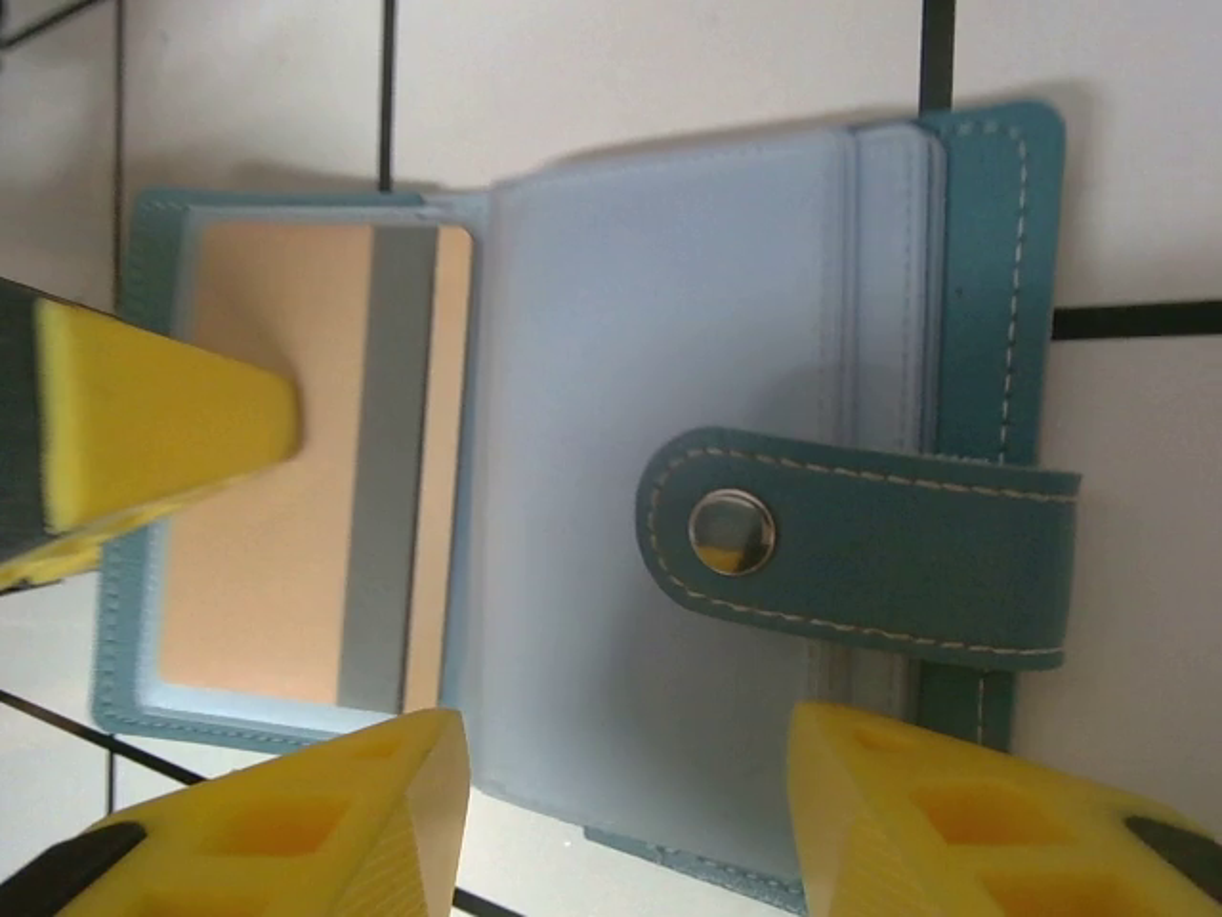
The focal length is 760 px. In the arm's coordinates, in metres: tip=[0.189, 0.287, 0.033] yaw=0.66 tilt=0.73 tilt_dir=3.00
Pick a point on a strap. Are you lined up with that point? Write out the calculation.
Strap: at (919, 554)
Where the gripper would land if lowered straight down: (671, 720)
Error right in the image ≈ 0.034 m
Error up in the image ≈ 0.024 m
Image right, in the arm's axes = (cos(yaw), sin(yaw)) = (cos(0.66), sin(0.66)) = (0.790, 0.613)
Image up, in the arm's axes = (-sin(yaw), cos(yaw)) = (-0.613, 0.790)
Move = error right × image right + error up × image up = 0.034 × (0.790, 0.613) + 0.024 × (-0.613, 0.790) = (0.012, 0.040) m
New position = tip + move = (0.189, 0.287) + (0.012, 0.040) = (0.201, 0.327) m
Distance to move = √(0.012² + 0.040²) = 0.042 m
Lined up (within 0.02 m)? 0.042 ≥ 0.02, so no
